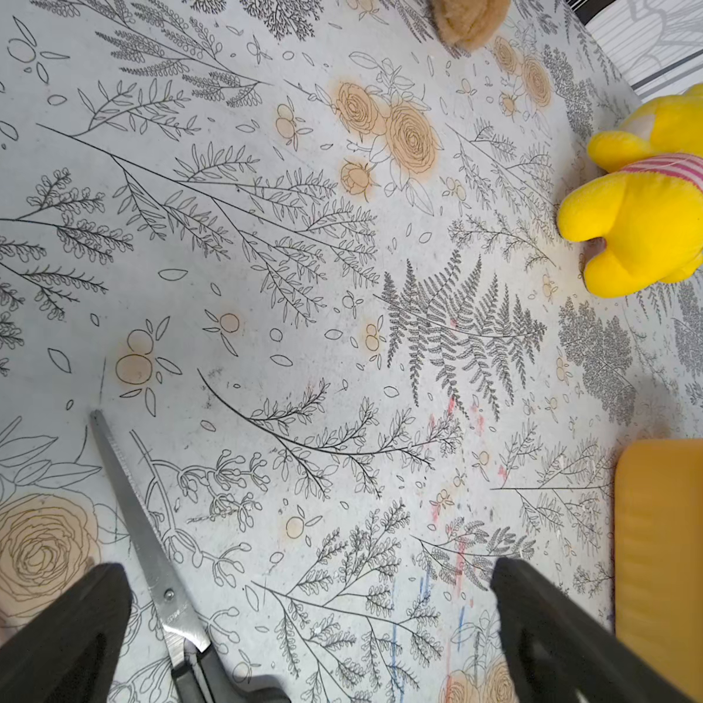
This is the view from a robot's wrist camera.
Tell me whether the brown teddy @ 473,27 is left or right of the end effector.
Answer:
right
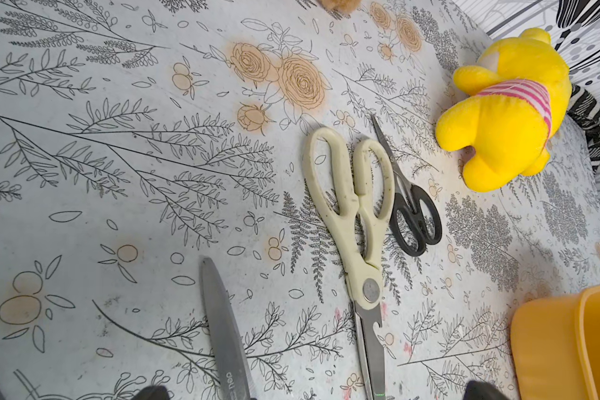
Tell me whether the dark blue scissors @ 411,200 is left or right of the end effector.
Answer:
right
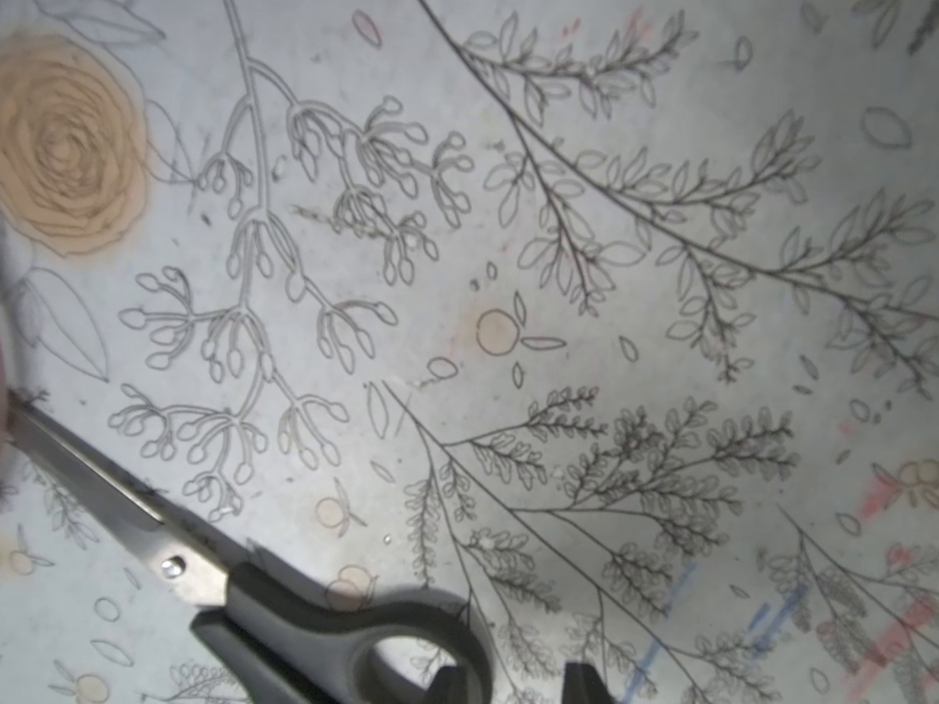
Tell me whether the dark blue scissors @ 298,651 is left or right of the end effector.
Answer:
left
